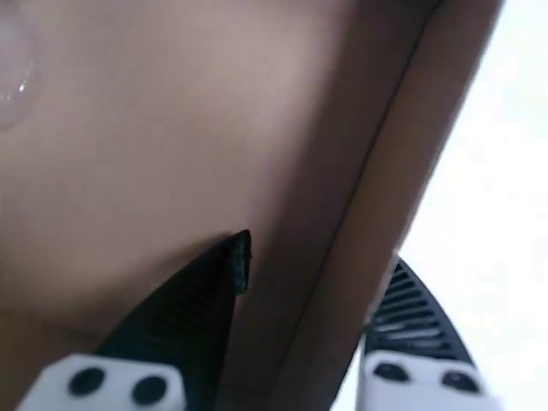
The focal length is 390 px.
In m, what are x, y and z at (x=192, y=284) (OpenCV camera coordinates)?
(-0.026, 0.022, 0.110)

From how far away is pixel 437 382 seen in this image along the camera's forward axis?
0.075 m

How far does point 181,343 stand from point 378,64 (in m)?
0.113

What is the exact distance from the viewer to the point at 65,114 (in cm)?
13.6

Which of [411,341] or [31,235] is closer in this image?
[411,341]

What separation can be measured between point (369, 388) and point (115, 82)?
124mm

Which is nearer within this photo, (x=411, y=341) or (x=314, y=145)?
(x=411, y=341)

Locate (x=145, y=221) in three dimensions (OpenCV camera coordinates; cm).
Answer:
(-5.0, 0.6, 14.1)

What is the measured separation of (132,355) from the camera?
0.084 meters

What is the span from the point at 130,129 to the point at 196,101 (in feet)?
0.084

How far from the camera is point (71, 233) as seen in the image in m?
0.139

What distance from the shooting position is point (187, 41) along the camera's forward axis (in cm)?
13.5

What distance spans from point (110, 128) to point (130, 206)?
0.095 feet

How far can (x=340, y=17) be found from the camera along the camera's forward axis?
0.137 meters

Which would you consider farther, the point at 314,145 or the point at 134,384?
the point at 314,145

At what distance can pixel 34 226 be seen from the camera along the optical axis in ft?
0.452

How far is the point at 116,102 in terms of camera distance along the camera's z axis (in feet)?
0.449

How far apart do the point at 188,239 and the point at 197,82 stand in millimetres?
57

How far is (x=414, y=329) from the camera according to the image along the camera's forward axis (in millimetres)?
91

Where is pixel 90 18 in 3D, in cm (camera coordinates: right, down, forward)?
(-6.5, -6.3, 13.1)

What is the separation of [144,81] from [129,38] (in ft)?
0.049
